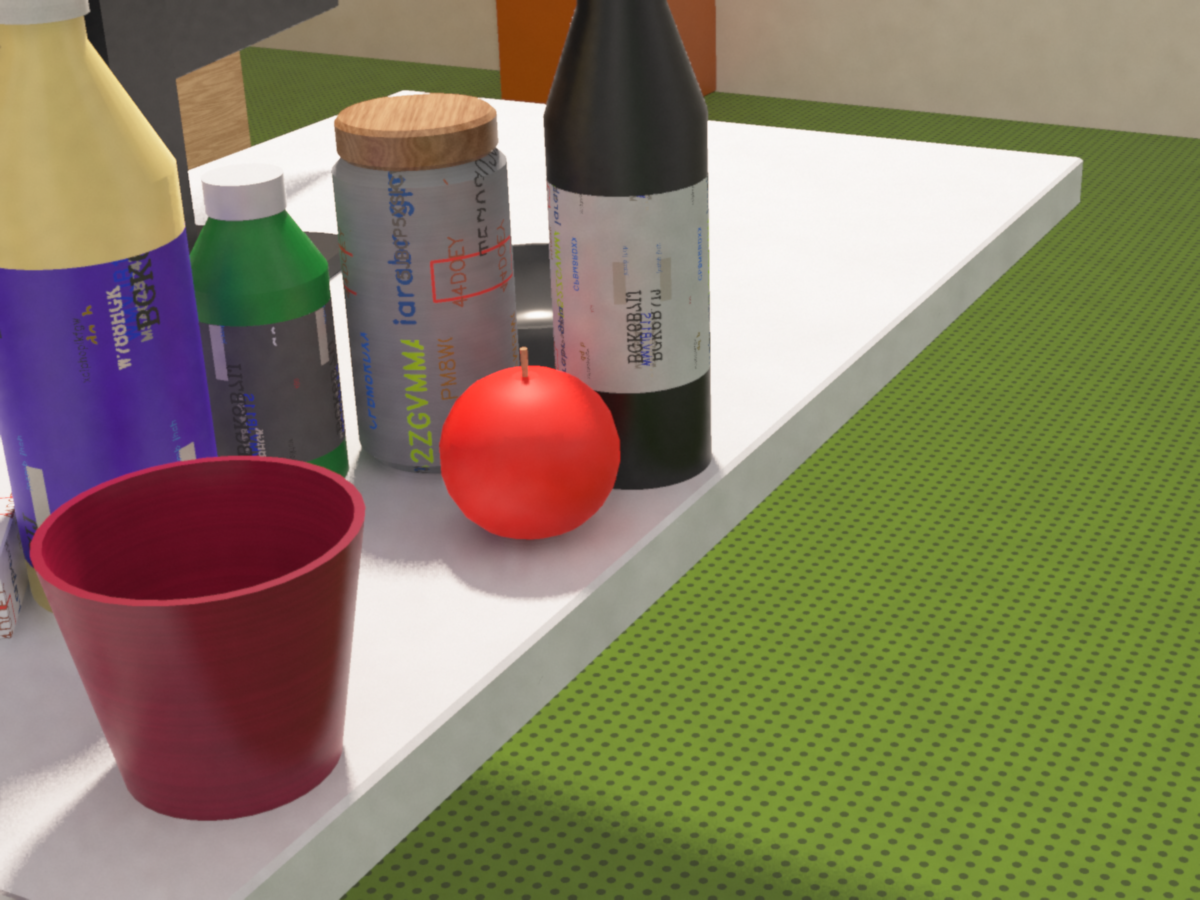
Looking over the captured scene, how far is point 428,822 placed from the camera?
1.525 metres

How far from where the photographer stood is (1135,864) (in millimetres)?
1438

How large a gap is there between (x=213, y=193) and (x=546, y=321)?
22.8 cm

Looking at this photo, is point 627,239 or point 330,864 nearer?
point 330,864

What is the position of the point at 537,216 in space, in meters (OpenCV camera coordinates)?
(-0.035, -0.132, 0.999)

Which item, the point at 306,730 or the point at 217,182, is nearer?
the point at 306,730

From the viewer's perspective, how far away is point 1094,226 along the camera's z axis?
9.752 feet

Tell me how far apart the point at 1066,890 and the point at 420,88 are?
3.055 m

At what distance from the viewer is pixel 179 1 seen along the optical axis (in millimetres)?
897

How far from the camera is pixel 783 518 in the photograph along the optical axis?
2028 millimetres

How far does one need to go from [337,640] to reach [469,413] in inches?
5.77

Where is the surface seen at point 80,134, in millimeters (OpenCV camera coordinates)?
(-158, -96, 538)

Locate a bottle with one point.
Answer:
(266, 324)

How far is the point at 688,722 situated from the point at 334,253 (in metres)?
0.845

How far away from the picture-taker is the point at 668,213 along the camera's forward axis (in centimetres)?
62.9

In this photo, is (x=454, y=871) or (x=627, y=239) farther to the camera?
(x=454, y=871)

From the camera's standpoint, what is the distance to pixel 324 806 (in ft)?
1.617

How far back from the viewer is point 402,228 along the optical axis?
2.110 feet
